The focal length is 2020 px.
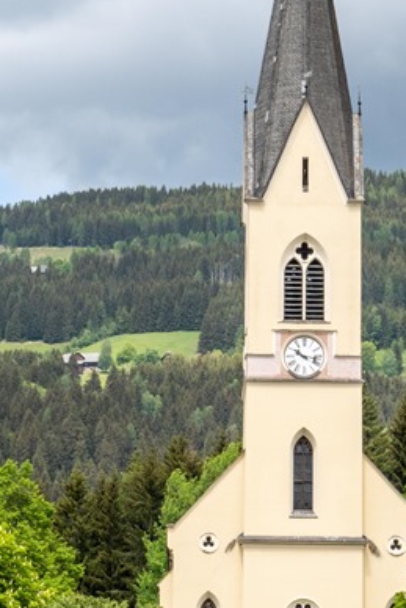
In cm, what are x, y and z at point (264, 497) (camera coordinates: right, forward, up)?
(229, 7548, -725)

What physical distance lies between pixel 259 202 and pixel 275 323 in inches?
190

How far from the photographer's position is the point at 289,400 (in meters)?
76.2

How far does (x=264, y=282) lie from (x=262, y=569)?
10906 mm

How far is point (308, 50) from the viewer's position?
256ft

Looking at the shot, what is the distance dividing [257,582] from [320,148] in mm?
16892

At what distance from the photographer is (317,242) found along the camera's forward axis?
254ft

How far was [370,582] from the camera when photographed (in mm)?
75380

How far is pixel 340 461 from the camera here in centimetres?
7549

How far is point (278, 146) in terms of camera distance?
77995 millimetres

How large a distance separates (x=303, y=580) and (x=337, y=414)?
252 inches

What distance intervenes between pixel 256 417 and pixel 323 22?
15655 millimetres

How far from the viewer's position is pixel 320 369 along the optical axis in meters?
76.5

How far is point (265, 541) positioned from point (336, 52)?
19269 mm

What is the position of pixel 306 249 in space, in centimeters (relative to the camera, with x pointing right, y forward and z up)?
(397, 7772, 207)

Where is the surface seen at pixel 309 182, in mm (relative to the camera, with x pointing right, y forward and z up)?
(4097, 78050, 4662)

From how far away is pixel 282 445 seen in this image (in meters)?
75.8

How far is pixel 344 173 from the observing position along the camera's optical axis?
78.1 metres
